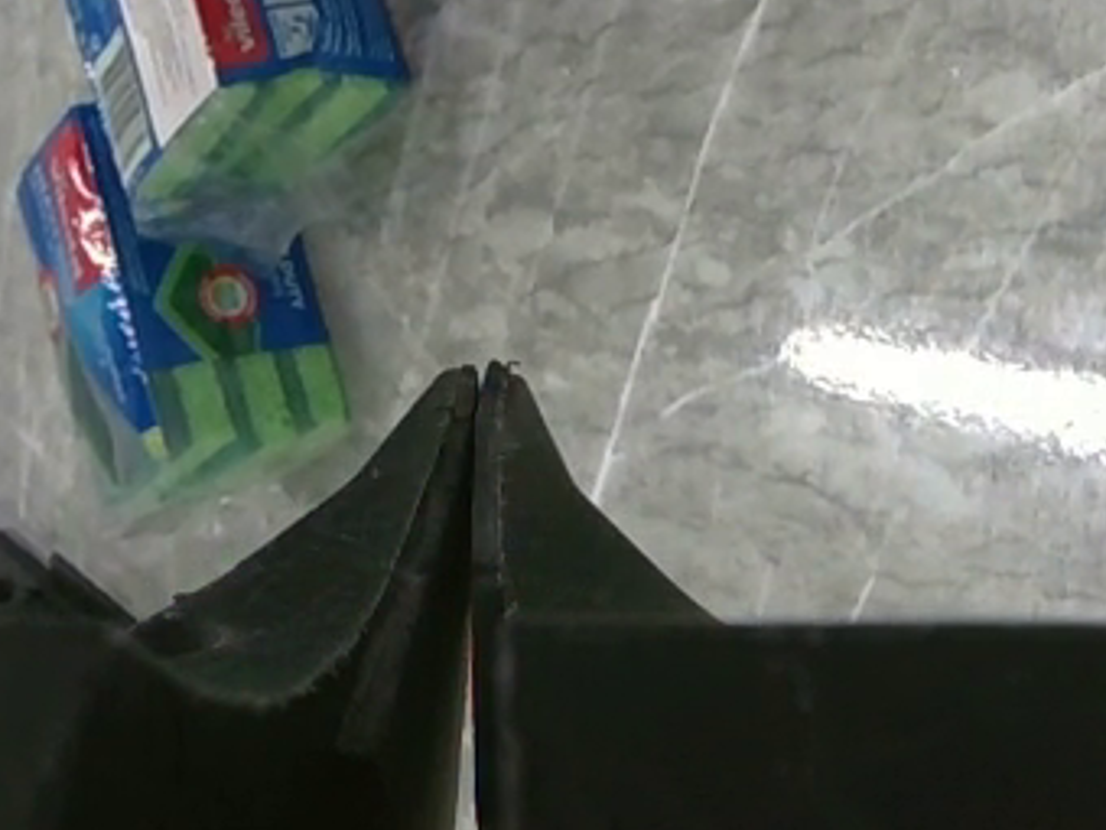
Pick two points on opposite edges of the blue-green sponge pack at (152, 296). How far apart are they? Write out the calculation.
Actual span ~ 8.2 cm
Edges: (57, 324), (303, 252)
Apparent span = sqrt((303 - 57)**2 + (324 - 252)**2) = 256 px
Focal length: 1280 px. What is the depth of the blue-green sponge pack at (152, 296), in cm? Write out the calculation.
Distance from the camera = focal length * actual span / apparent span = 1280 * 8.2 / 256 = 41.0 cm
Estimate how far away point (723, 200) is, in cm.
28.2
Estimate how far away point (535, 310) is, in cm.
33.5
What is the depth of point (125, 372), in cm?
38.1
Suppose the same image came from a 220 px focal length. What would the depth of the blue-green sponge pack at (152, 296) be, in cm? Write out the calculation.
Distance from the camera = focal length * actual span / apparent span = 220 * 8.2 / 256 = 7.0 cm
